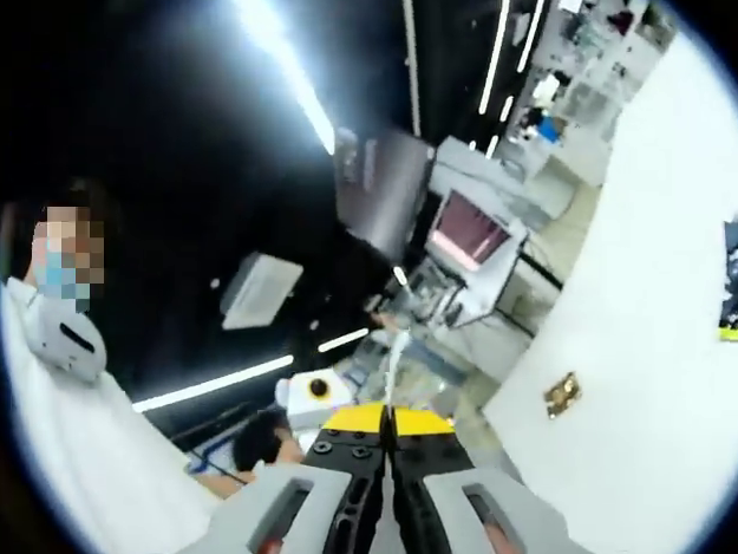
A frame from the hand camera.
Give me the direct distance from point (413, 307) to the gold foil packet at (562, 393). (in meters) No need to be exact. Just the number.

5.1

Give me the direct distance from point (482, 366) to point (188, 372). (in meters) No need to be exact. Just the number.

3.6

Give me the direct distance from point (261, 160) to point (485, 122). (in meters) No need to be exact. Just the number.

4.7

Give me the direct distance from point (465, 136) to point (226, 195). (in meters) No need to be exact. Just the number.

4.7

How much larger is the depth of point (261, 160) than that of the gold foil packet at (562, 393)? (in meters) No need to be exact. Just the number.

1.7

